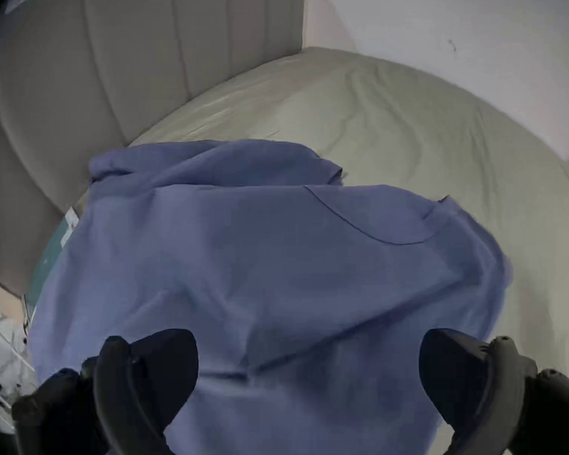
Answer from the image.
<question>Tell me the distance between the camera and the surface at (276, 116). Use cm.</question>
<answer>29.2</answer>
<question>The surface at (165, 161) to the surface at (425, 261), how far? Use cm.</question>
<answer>29.1</answer>
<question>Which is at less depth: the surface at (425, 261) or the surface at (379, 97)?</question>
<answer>surface at (425, 261)</answer>
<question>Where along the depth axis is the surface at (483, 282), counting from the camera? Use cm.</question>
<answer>12.8</answer>
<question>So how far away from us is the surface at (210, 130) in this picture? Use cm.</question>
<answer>27.9</answer>
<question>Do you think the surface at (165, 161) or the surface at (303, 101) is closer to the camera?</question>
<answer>surface at (165, 161)</answer>
